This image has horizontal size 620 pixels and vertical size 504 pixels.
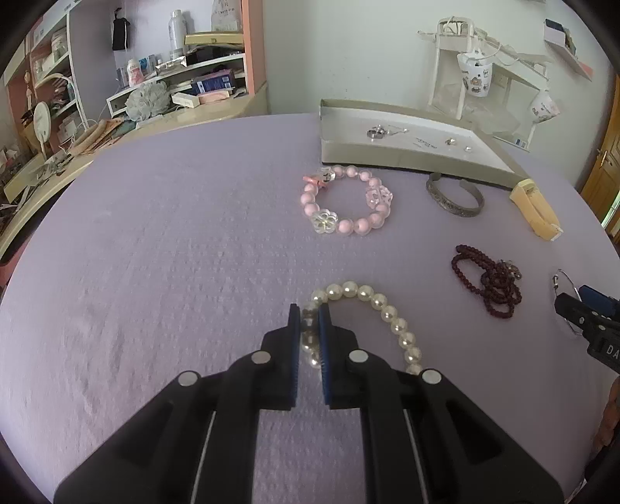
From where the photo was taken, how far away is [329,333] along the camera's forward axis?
0.312 feet

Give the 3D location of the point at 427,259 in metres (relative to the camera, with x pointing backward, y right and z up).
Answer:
(-0.157, 0.085, -0.005)

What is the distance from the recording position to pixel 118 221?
0.186 metres

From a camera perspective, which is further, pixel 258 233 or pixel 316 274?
pixel 258 233

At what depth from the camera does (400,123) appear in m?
0.332

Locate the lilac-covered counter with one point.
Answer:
(174, 252)

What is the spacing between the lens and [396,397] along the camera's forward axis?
5.7 cm

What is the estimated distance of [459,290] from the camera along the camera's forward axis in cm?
14.0

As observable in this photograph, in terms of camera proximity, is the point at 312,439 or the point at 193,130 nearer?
the point at 312,439

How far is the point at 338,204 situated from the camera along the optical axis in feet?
0.634

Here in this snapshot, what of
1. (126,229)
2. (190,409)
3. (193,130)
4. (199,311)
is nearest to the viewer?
(190,409)

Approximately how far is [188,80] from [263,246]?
2.117 feet

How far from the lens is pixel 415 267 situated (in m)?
0.153

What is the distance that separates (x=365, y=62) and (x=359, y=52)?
0.046 metres

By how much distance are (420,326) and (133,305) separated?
18.9 cm

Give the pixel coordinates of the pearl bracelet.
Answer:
(372, 301)

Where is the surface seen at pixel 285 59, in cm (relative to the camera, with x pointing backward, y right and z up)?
(-60.5, -7.9, 65.2)

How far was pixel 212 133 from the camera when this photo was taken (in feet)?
1.009

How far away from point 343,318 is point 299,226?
7.8 centimetres

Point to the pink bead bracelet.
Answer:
(347, 204)
